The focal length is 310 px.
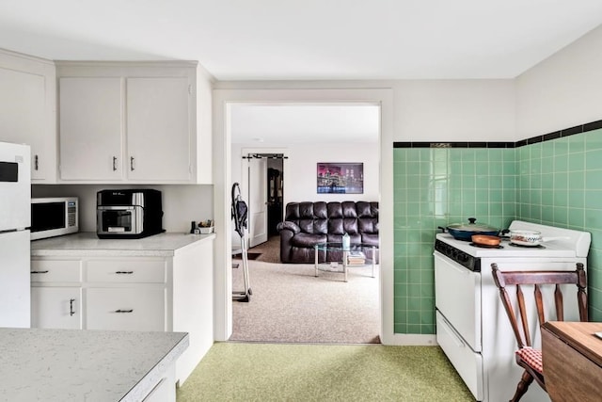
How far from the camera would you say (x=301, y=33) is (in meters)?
1.90

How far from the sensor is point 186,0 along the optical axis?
1.58 m

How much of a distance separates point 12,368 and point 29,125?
2.18 m

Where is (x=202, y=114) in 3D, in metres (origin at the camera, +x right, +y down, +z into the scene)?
(-0.77, -0.68, 2.46)

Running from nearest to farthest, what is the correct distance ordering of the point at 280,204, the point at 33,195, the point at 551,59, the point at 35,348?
the point at 35,348, the point at 551,59, the point at 33,195, the point at 280,204

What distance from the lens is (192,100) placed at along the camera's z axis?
234cm

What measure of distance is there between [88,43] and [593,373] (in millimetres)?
3047

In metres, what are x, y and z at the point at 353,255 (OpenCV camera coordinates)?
(0.77, 0.80, 4.63)

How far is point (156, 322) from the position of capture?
1965 mm

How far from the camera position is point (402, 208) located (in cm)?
265

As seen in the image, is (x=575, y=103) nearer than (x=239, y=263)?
Yes

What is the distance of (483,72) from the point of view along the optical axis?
2.49 m

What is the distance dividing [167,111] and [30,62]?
0.99 metres

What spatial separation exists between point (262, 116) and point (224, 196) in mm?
1909

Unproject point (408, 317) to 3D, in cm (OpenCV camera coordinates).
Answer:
(91, 99, 265)

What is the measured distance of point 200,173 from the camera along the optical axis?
7.95 feet

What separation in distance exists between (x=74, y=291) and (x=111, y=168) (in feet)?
2.92

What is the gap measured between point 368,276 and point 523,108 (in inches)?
118

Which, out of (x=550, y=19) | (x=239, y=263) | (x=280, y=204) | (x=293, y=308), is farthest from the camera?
(x=280, y=204)

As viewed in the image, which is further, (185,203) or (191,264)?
(185,203)

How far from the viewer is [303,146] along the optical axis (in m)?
6.67

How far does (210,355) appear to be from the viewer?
2.50 metres

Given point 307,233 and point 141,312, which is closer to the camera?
point 141,312
